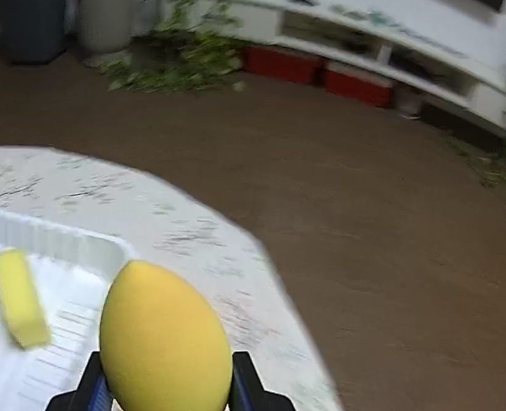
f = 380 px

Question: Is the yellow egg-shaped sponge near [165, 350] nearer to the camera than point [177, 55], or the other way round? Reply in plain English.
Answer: Between the yellow egg-shaped sponge near [165, 350] and point [177, 55], the nearer to the camera turns out to be the yellow egg-shaped sponge near [165, 350].

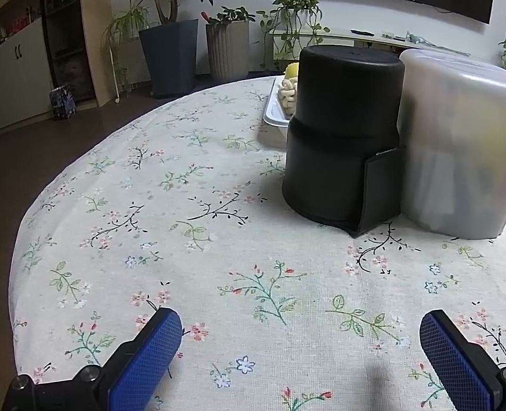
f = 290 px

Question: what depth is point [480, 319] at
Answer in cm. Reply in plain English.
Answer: From the viewpoint of this photo, point [480, 319] is 12.9cm away.

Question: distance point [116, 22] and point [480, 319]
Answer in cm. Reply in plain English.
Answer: Point [116, 22] and point [480, 319] sit about 241.1cm from each other.

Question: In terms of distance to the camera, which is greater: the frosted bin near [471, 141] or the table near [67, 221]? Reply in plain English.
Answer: From the camera's viewpoint, the farther of the frosted bin near [471, 141] and the table near [67, 221] is the table.

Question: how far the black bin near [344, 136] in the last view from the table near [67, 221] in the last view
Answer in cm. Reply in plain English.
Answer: The distance from the black bin near [344, 136] in the last view to the table near [67, 221] in the last view is 24.1cm.

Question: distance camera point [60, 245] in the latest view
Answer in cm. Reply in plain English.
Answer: Seen from the camera, point [60, 245] in the latest view lies at a depth of 20.5cm.

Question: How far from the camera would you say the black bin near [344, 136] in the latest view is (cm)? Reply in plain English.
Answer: The range from the camera to the black bin near [344, 136] in the latest view is 16.0cm.

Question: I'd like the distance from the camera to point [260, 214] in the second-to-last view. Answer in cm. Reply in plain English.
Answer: The photo places point [260, 214] in the second-to-last view at a depth of 108.0cm.

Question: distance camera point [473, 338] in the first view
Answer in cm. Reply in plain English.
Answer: The camera sees point [473, 338] in the first view at a depth of 91.4cm.

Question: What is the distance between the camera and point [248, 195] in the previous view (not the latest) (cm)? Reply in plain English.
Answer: The depth of point [248, 195] in the previous view (not the latest) is 113.4cm.

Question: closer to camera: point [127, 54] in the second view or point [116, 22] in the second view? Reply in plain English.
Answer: Of point [127, 54] in the second view and point [116, 22] in the second view, the lower depth value goes to point [116, 22] in the second view.

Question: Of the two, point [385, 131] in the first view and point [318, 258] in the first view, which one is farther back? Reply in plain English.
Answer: Of the pair point [385, 131] in the first view and point [318, 258] in the first view, the one farther out is point [385, 131] in the first view.

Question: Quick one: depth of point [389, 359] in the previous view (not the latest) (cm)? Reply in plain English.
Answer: The distance from the camera to point [389, 359] in the previous view (not the latest) comes out to 81.8cm.

